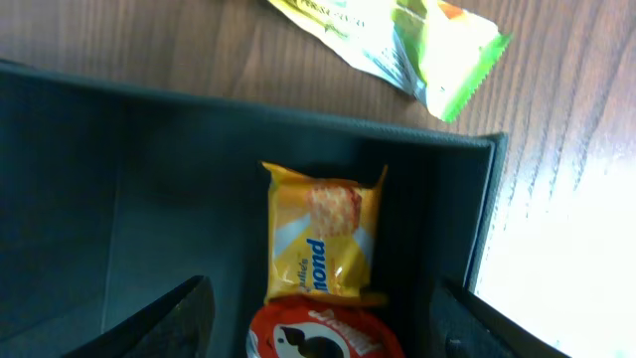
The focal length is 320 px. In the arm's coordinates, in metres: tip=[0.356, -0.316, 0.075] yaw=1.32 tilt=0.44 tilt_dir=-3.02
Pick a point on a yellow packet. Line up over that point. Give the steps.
Yellow packet: pixel (323, 209)
Spot straight below the gripper: (337, 247)
Gap right in the picture ≈ -0.007 m
Gap up in the picture ≈ 0.018 m
Picture right, in the arm's axes = (cos(yaw), sin(yaw)) = (cos(1.32), sin(1.32)) = (0.248, 0.969)
Picture up, in the arm's axes = (-sin(yaw), cos(yaw)) = (-0.969, 0.248)
Move = gap right * picture right + gap up * picture up = -0.007 * (0.248, 0.969) + 0.018 * (-0.969, 0.248) = (-0.019, -0.002) m
Goal = tip + move = (0.356, -0.316) + (-0.019, -0.002) = (0.337, -0.318) m
Length of the move = sqrt((-0.019)^2 + (-0.002)^2) = 0.019 m
Lined up before the move (within 0.02 m)? 0.019 < 0.02, so yes
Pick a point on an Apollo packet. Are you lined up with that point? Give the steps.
Apollo packet: pixel (420, 43)
Spot straight below the gripper: (337, 247)
Gap right in the picture ≈ 0.035 m
Gap up in the picture ≈ 0.092 m
Picture right, in the arm's axes = (cos(yaw), sin(yaw)) = (cos(1.32), sin(1.32)) = (0.248, 0.969)
Picture up, in the arm's axes = (-sin(yaw), cos(yaw)) = (-0.969, 0.248)
Move = gap right * picture right + gap up * picture up = 0.035 * (0.248, 0.969) + 0.092 * (-0.969, 0.248) = (-0.080, 0.057) m
Goal = tip + move = (0.356, -0.316) + (-0.080, 0.057) = (0.276, -0.259) m
Length of the move = sqrt((-0.080)^2 + 0.057^2) = 0.098 m
Lined up (within 0.02 m)? 0.098 >= 0.02, so no
